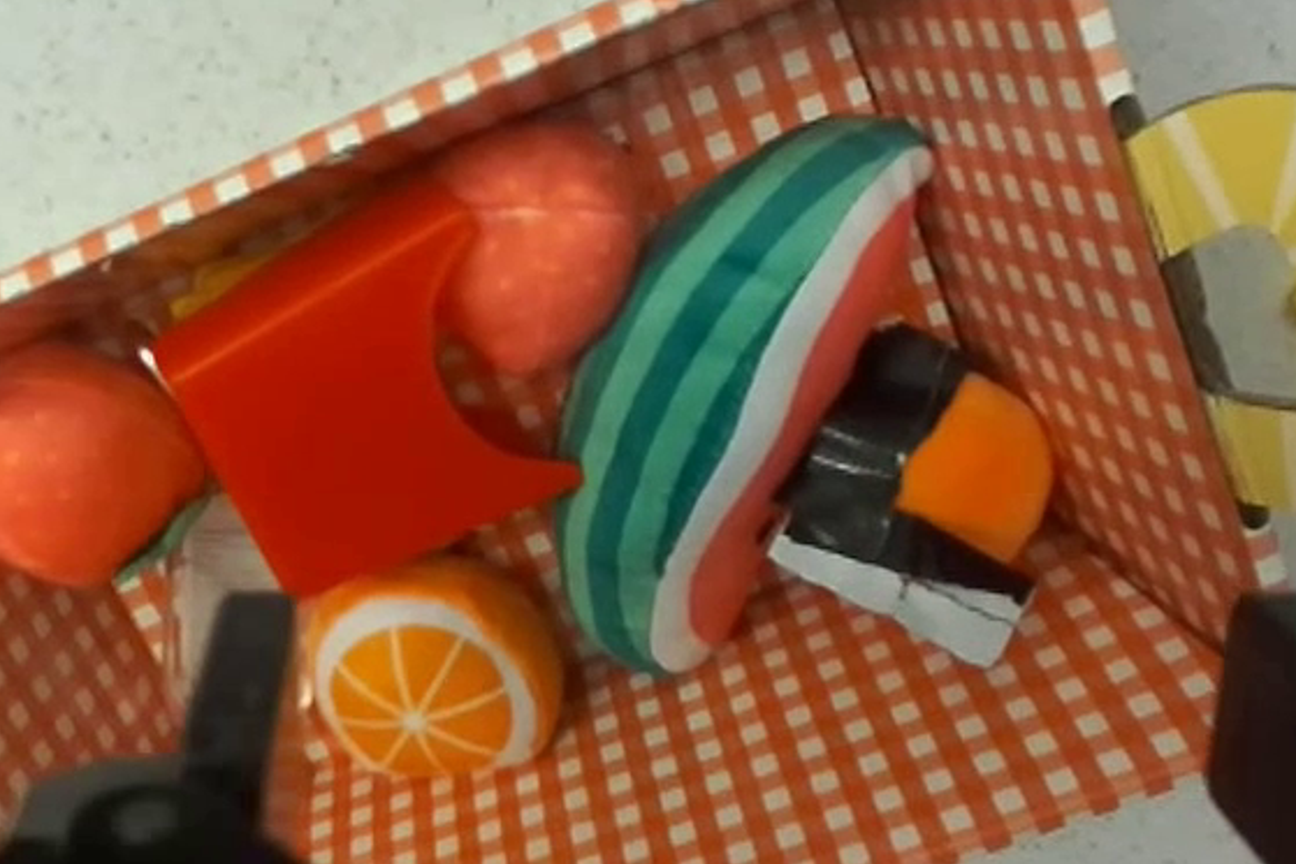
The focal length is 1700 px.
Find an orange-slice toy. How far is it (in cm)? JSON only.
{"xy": [439, 679], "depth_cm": 38.4}
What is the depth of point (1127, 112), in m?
0.285
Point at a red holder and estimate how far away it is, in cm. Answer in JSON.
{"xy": [351, 401], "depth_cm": 34.9}
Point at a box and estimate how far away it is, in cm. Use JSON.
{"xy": [1069, 230], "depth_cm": 31.5}
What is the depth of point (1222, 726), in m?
0.159
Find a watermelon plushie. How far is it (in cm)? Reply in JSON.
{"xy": [722, 394], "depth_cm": 34.3}
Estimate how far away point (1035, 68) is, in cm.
30.0
